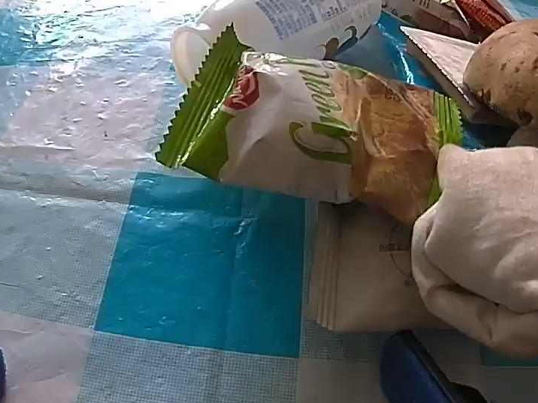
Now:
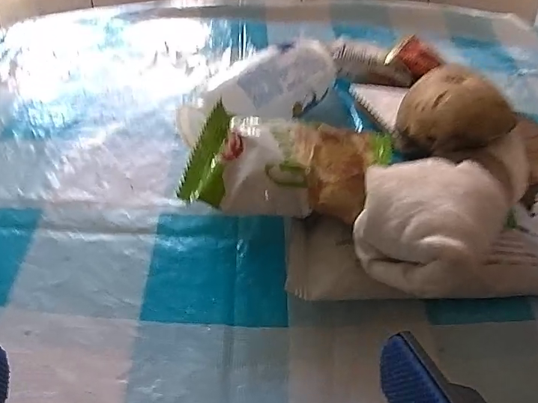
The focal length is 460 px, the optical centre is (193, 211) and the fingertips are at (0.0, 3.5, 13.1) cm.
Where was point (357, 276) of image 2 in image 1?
[404, 301]
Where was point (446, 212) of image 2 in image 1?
out of view
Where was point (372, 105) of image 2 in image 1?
[431, 54]
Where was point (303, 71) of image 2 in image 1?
out of view
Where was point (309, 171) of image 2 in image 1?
[354, 138]
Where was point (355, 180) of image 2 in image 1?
[415, 159]
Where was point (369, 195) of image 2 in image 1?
[447, 194]
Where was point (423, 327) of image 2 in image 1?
[472, 369]
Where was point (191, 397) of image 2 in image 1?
out of view
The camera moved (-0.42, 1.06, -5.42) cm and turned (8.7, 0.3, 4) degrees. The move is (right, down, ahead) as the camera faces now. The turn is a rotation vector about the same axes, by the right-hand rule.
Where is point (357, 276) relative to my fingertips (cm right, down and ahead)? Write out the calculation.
Match in image 1: (404, 301)
Lens distortion: large, but it has little effect on this depth
Corrected for the turn = (404, 301) rotated by (-8.7, -0.3, -4) degrees = (418, 360)
Disparity in y = 360 - 276 = 84 px
Pixels from centre = 360 - 211 = 149 px
Depth = (focal length * move down - pixels from centre * move ahead) / disparity = (460 * 1.06 - 149 * (-5.42)) / 84 = (487.6 - (-807.58)) / 84 = 1295.18 / 84 = 15.4 cm
Right of the camera ~ 5.8 cm
Down from the camera ~ 2.3 cm
Offset = (right, down, depth) - fingertips = (5.8, 2.3, 15.4) - (0.0, 3.5, 13.1) = (5.8, -1.2, 2.3) cm
Between the fingers? no
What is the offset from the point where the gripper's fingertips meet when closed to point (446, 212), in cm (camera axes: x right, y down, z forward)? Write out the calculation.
Match in image 1: out of view, so can't triangulate
Depth ~ 11.9 cm
Right of the camera ~ 7.3 cm
Down from the camera ~ 0.0 cm
Offset = (right, down, depth) - fingertips = (7.3, 0.0, 11.9) - (0.0, 3.5, 13.1) = (7.3, -3.5, -1.2) cm
Between the fingers? no
